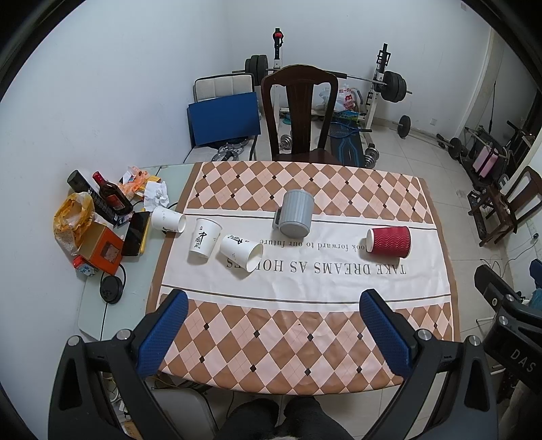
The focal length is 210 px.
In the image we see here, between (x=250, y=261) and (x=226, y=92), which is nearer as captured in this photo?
(x=250, y=261)

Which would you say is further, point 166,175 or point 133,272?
point 166,175

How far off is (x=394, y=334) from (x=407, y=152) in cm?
240.6

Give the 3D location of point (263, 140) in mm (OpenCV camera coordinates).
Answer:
(-87, -851, 1872)

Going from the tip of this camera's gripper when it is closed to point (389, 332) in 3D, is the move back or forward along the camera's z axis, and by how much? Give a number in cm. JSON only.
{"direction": "back", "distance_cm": 5.4}

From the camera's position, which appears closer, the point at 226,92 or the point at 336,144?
the point at 226,92

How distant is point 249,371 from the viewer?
366 mm

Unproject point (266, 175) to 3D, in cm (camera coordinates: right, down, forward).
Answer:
(-1.7, -17.0, 64.6)

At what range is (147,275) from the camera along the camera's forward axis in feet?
1.59

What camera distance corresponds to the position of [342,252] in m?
0.50

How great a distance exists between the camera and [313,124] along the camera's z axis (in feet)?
6.49

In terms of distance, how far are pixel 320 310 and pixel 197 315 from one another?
284 millimetres

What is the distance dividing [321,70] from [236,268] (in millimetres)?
1009

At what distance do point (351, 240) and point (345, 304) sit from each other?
16.9 cm

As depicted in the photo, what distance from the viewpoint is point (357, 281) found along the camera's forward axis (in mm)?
462

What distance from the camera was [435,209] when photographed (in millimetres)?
563

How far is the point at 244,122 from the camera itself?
1.15 meters

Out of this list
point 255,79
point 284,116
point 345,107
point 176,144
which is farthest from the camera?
point 284,116

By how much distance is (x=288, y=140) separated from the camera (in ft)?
5.59

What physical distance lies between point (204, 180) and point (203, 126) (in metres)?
0.70

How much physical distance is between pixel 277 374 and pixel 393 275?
369 millimetres

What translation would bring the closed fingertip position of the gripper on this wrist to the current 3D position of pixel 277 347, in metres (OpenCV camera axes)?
(0.013, 0.220, 0.263)

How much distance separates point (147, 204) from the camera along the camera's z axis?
60.1 cm

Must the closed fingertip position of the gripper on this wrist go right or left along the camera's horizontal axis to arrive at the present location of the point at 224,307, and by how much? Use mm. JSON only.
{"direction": "left", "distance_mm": 110}

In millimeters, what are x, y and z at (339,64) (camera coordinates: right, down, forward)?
(673, -1646, 1502)

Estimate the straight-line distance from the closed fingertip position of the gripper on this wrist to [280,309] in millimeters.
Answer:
341

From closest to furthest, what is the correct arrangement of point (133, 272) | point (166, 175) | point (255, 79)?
point (133, 272) < point (166, 175) < point (255, 79)
